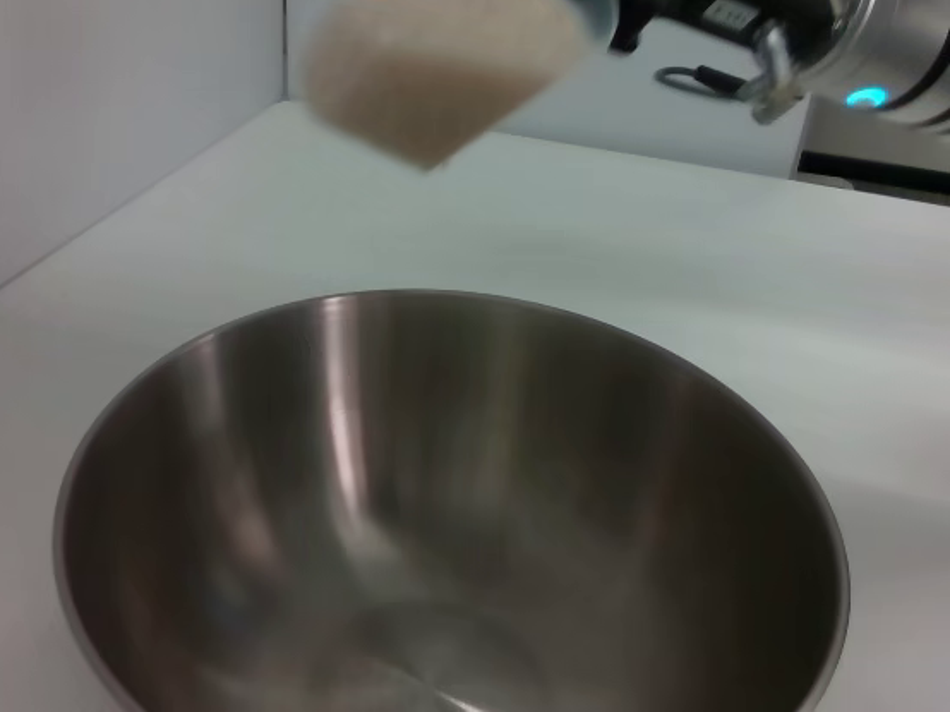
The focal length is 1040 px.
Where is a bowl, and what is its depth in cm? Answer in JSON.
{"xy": [384, 501], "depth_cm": 39.7}
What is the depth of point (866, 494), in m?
0.450
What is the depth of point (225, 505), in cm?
36.2
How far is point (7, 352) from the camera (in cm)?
51.1
